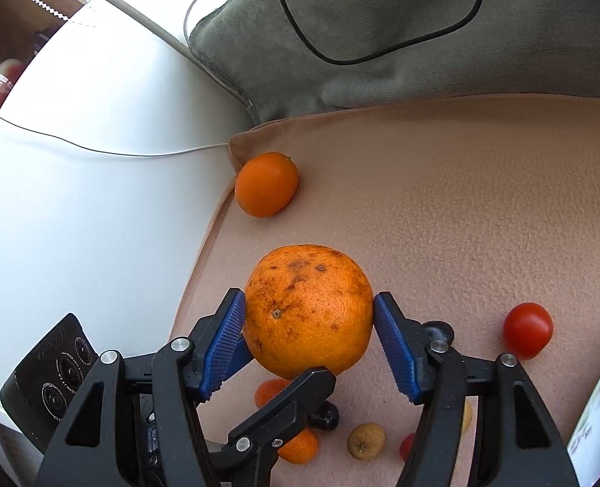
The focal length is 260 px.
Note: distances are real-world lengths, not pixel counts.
Going straight from the spot at pixel (326, 415) to the spot at pixel (419, 327) covers 11.5 cm.
The camera is separated from the spot at pixel (141, 234) by 28.8 cm.
From the lens, the spot at pixel (378, 155) is about 22.7 cm away.
Measured from the camera, the spot at pixel (326, 410) is 15.4 cm away.
The spot at pixel (435, 290) sits 15.5 cm from the camera.
